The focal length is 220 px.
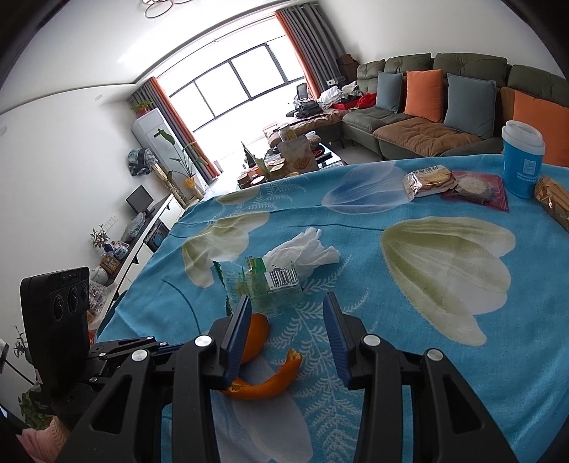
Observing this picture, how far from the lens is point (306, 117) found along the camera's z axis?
92.50 inches

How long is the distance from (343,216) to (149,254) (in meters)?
2.218

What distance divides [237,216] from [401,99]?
1916mm

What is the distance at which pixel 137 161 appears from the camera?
2.376 metres

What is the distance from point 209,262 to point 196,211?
8.62 inches

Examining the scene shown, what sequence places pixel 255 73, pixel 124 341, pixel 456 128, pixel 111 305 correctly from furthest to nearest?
pixel 255 73 > pixel 111 305 > pixel 456 128 > pixel 124 341

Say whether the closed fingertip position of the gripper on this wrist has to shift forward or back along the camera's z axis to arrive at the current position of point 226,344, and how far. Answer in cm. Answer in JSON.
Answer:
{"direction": "back", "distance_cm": 5.1}

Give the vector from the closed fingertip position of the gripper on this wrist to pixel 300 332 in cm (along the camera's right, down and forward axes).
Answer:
(0.9, 2.8, 2.8)

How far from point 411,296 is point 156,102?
13.226 ft

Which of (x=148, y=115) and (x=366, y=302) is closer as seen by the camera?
(x=366, y=302)

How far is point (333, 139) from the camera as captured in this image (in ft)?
7.011

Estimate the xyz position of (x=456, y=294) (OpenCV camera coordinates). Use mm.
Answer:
(121, 33, 118)

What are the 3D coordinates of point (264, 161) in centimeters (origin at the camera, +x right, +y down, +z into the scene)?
(-12.1, -46.0, 111.7)

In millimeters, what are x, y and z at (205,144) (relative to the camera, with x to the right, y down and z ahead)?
(-1762, -2245, 4167)

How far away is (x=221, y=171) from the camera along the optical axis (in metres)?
3.714

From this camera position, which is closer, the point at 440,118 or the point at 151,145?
the point at 440,118

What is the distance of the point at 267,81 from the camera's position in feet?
12.454

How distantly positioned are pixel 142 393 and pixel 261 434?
4.20 inches

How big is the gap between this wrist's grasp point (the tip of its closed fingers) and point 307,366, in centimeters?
4.8

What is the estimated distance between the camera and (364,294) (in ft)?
0.511

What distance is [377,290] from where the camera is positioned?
0.153 metres

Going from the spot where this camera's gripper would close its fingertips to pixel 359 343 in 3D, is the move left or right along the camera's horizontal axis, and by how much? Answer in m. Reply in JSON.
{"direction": "right", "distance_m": 0.028}

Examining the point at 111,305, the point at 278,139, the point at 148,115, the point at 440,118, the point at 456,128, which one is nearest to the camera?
the point at 456,128

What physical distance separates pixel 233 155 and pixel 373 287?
4.699 metres

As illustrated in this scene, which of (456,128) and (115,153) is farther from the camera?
(115,153)

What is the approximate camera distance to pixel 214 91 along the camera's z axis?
375.0cm

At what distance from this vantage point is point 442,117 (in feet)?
3.323
